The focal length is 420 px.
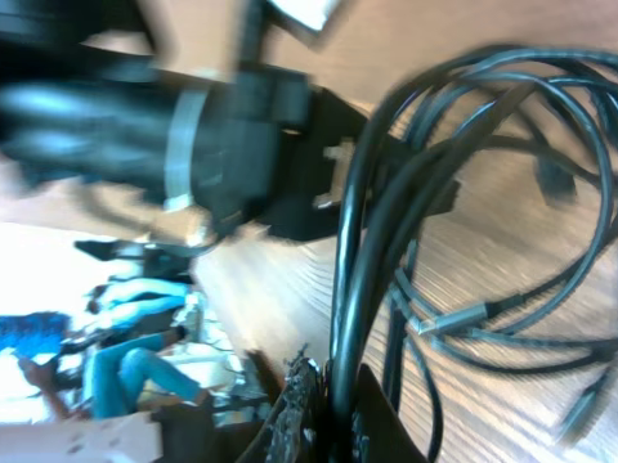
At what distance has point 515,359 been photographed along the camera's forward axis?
0.871ft

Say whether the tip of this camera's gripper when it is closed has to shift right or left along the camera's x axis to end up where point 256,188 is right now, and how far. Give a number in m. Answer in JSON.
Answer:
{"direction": "left", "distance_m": 0.027}

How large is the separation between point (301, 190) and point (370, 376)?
10.1 centimetres

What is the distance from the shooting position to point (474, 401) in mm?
289

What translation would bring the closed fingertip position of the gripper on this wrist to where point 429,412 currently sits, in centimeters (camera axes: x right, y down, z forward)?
(8.8, 10.9, 23.0)

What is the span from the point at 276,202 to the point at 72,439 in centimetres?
31.1

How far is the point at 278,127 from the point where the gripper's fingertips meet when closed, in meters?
0.096

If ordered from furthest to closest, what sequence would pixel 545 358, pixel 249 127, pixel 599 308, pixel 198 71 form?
pixel 198 71
pixel 545 358
pixel 599 308
pixel 249 127

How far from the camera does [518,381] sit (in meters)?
0.262

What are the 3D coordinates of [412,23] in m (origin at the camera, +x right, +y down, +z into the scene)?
(0.104, -0.207, 0.405)

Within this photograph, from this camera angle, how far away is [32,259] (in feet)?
7.006

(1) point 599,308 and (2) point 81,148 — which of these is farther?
(1) point 599,308

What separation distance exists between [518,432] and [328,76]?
1.474ft

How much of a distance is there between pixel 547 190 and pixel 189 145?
0.700 ft

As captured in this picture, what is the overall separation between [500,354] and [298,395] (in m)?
0.248

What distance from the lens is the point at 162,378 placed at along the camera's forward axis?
1.992 m

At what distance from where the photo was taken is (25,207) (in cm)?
78.4

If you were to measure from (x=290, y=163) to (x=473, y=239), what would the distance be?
196 mm

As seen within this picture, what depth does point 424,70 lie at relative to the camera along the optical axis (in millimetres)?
381

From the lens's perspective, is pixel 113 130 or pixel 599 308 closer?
pixel 113 130

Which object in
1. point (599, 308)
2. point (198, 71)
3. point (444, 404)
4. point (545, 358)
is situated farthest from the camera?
point (198, 71)

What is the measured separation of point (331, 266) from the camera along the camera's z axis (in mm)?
475

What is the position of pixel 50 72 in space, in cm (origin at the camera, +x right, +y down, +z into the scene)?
(-10.2, -6.4, 17.4)

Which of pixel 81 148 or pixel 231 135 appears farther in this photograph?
pixel 81 148

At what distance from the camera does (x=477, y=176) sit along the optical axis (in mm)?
312

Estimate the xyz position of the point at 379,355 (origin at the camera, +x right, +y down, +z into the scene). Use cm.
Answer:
(6.2, 10.8, 35.9)

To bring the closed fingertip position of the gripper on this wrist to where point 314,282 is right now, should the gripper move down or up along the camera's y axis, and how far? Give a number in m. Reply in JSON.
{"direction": "down", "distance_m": 0.026}
